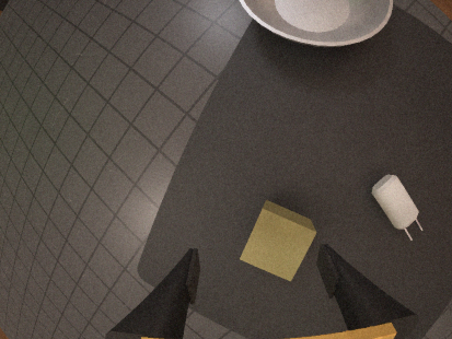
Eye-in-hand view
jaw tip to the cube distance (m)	0.04
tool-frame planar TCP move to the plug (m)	0.11 right, 0.01 up
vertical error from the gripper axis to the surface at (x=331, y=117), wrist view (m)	0.06 up
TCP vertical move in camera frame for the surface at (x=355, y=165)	up
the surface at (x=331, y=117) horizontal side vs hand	right
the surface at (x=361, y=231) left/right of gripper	right
